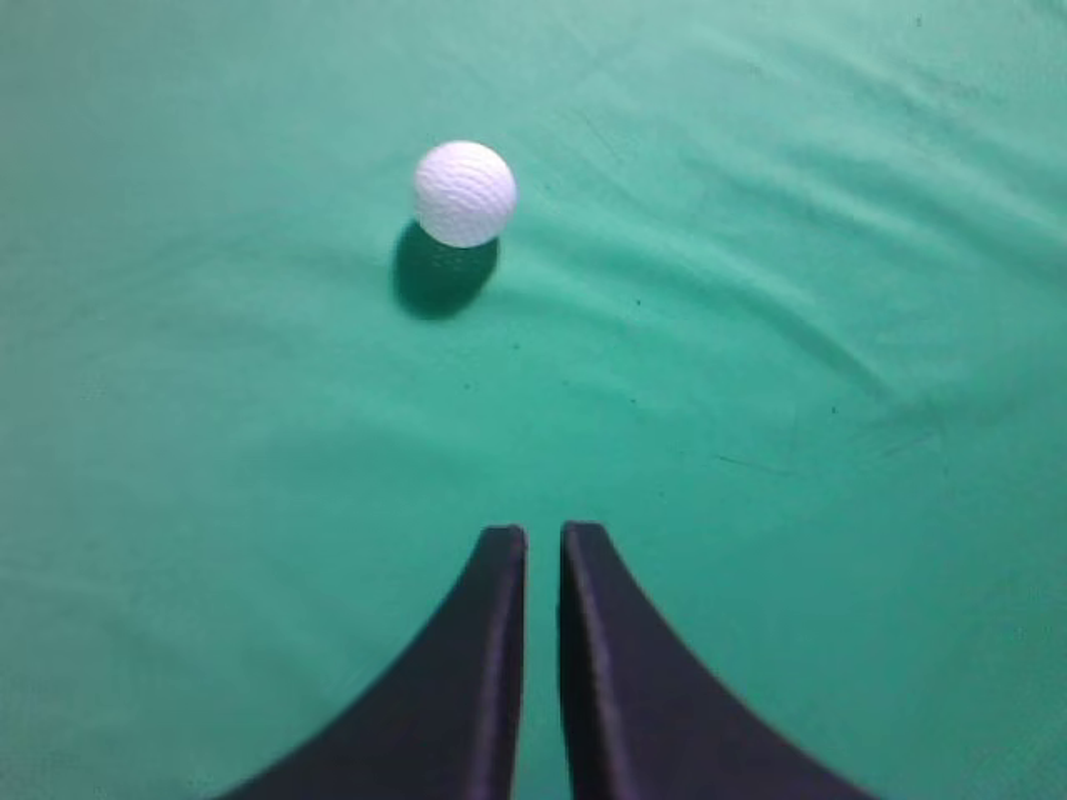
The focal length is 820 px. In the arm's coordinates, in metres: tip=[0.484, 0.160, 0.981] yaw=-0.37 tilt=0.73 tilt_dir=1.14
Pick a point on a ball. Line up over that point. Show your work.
Ball: at (462, 192)
Going straight down, the gripper lands at: (510, 642)
Gap right in the image ≈ -0.022 m
Gap up in the image ≈ 0.157 m
Image right, in the arm's axes = (cos(yaw), sin(yaw)) = (cos(-0.37), sin(-0.37)) = (0.932, -0.362)
Image up, in the arm's axes = (-sin(yaw), cos(yaw)) = (0.362, 0.932)
Move = gap right × image right + gap up × image up = -0.022 × (0.932, -0.362) + 0.157 × (0.362, 0.932) = (0.036, 0.154) m
Goal = tip + move = (0.484, 0.160) + (0.036, 0.154) = (0.520, 0.314) m
Distance to move = √(0.036² + 0.154²) = 0.158 m
Lined up before the move (within 0.02 m)? 0.158 ≥ 0.02, so no
